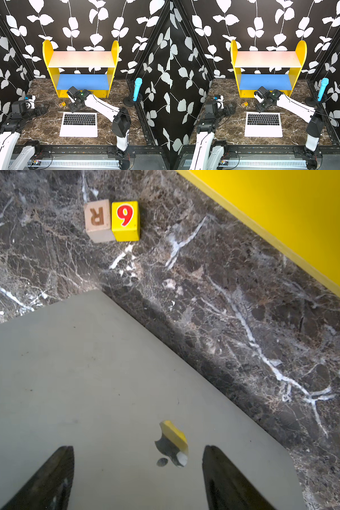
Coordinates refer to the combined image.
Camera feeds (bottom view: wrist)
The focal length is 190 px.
distance camera point (65, 285)
Report lengths in cm.

Roughly 23.5 cm.

What distance is the laptop lid at pixel (43, 390) from the camera at in cm?

Roughly 11.5 cm.

Of point (196, 348) and point (123, 412), which is a longer way from the camera?

Point (196, 348).

I'm checking: point (137, 258) further than 20 cm from the camera? Yes or no?

Yes.

Tell me the distance from the camera to point (154, 318). Report lengths in cm.

Roughly 24.5 cm.

How far is the laptop lid at pixel (43, 390) to point (196, 348) in cm?

Roughly 18.0 cm.

Need depth of point (182, 367) from the camera. Report lengths in cm.

Roughly 23.4 cm.

